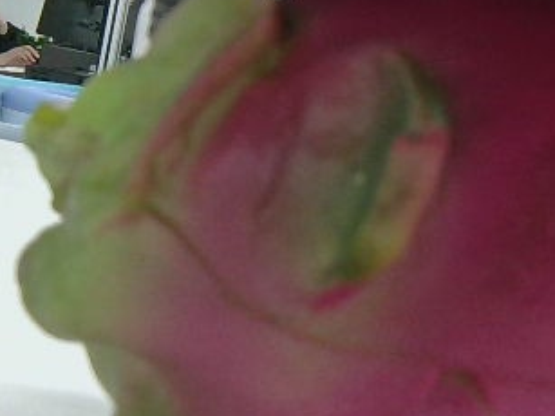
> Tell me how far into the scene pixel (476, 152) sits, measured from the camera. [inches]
3 inches
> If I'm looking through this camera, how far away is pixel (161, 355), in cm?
9 centimetres
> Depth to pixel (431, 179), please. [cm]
8 centimetres
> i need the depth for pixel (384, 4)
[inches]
3 inches
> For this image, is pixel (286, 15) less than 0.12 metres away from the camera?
Yes
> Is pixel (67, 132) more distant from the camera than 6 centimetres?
Yes
